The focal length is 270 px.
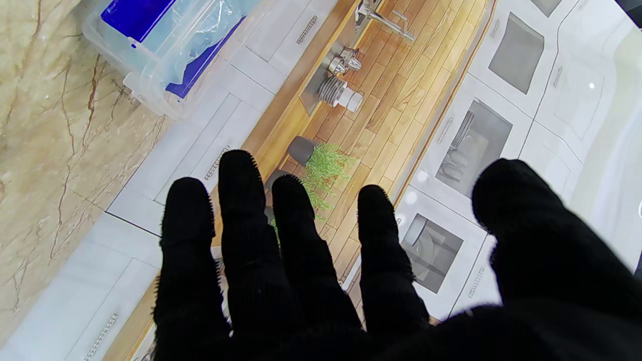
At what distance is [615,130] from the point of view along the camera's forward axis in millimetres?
720

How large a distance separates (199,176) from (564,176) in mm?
842

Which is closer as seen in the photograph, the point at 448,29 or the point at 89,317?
the point at 89,317

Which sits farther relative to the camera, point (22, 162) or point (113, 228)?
point (113, 228)

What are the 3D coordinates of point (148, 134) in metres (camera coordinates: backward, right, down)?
(-0.427, -0.269, -0.072)

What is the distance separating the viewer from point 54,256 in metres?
0.39

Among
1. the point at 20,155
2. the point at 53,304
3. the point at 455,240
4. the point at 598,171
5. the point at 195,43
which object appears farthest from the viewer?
the point at 598,171

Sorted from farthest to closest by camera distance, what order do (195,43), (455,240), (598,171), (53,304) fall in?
1. (598,171)
2. (455,240)
3. (53,304)
4. (195,43)

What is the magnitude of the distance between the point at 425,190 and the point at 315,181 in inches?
9.53

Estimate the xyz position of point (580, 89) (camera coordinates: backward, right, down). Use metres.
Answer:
(-0.712, 0.687, -0.239)

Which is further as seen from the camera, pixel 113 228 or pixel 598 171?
pixel 598 171

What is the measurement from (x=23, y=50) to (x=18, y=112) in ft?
0.17

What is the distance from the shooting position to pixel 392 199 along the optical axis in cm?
58.1

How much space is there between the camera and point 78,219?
1.273 feet

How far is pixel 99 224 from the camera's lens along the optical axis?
45.9 cm

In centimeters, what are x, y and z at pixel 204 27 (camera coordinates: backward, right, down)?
(-28.4, -12.0, -15.9)

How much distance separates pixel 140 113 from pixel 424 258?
0.56 meters

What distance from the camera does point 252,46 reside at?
56.2 cm

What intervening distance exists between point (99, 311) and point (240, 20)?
1.700ft

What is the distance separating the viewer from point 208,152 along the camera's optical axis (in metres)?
0.53

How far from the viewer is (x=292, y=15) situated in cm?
59.2

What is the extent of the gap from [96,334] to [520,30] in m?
1.14

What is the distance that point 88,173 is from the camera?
33.9cm
